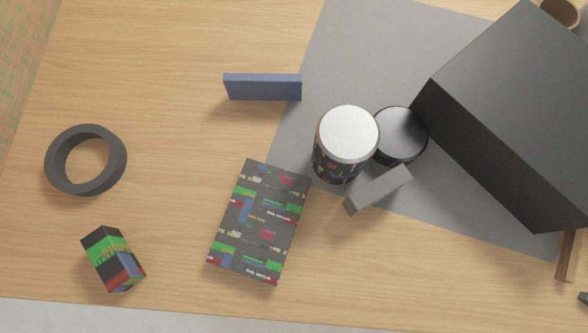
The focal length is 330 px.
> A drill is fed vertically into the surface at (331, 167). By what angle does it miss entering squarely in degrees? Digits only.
90
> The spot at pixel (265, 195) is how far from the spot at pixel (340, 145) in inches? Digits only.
5.2
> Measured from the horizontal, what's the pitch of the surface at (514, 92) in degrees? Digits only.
0
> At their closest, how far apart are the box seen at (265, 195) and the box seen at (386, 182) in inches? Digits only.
1.9
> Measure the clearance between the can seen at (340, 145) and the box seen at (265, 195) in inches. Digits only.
0.5
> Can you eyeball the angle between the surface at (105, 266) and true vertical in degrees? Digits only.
90
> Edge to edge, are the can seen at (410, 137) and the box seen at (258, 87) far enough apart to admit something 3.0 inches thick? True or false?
True
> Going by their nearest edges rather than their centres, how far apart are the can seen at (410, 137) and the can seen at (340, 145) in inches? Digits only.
0.4
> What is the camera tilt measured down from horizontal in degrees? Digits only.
73
